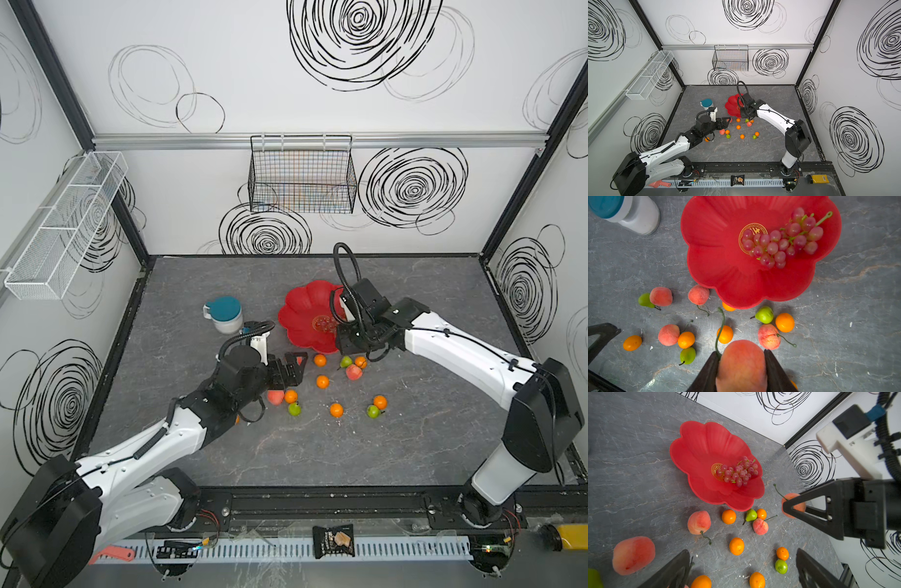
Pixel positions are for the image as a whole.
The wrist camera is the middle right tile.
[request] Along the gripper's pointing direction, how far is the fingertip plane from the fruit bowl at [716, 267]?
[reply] About 16.1cm.
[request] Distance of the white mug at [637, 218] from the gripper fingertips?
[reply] Approximately 32.2cm.
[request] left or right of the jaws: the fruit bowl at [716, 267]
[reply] That's left.
